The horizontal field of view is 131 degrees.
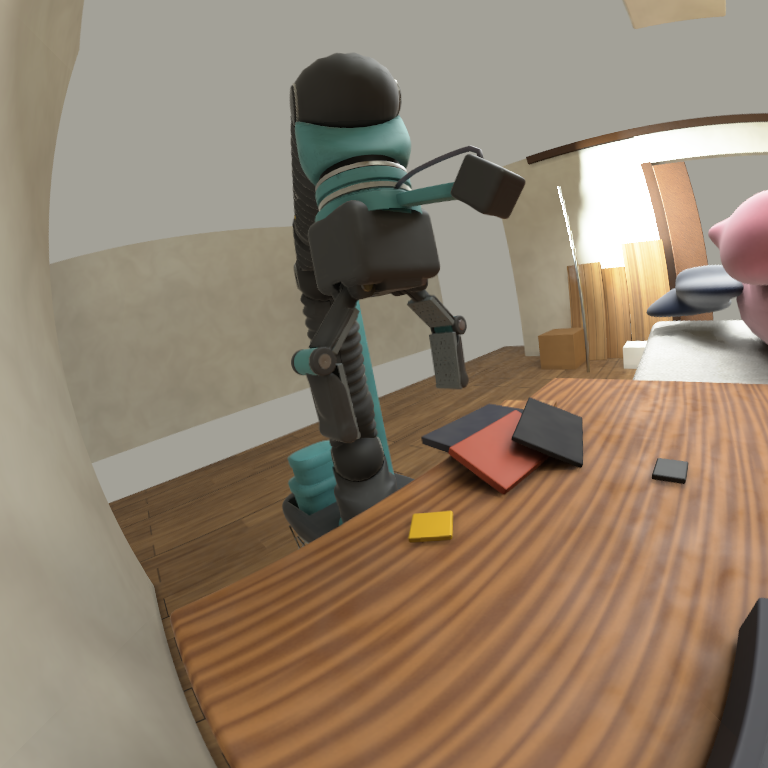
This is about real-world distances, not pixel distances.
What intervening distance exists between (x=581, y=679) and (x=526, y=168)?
4.777 meters

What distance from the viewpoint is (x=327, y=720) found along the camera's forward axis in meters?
0.104

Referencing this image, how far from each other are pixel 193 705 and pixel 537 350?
15.446ft

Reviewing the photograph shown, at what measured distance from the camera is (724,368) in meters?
0.540

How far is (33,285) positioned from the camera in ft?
1.925

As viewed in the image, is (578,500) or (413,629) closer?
(413,629)

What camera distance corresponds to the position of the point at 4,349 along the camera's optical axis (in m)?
0.376

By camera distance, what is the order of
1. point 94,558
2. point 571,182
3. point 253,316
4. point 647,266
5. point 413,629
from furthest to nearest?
1. point 253,316
2. point 571,182
3. point 647,266
4. point 94,558
5. point 413,629

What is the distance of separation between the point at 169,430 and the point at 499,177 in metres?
4.695

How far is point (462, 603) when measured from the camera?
173 millimetres

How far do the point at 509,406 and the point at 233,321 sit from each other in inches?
180.28

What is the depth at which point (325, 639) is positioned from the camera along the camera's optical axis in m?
0.160

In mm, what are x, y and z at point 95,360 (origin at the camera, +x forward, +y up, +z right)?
(3080, 291, -3575)

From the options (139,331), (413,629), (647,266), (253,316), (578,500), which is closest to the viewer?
(413,629)

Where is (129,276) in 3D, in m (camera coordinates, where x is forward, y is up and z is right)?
(3.301, 1.382, -3.272)

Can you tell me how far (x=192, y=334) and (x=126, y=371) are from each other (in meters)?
1.034

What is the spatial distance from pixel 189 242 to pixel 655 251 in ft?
18.694

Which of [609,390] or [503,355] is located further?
[503,355]

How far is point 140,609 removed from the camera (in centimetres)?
70.4

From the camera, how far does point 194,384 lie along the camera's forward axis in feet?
13.118

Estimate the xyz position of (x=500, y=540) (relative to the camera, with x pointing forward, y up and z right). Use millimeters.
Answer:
(223, -117, 87)

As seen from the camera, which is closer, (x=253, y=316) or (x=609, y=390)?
(x=609, y=390)

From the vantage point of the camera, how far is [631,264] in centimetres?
277.6
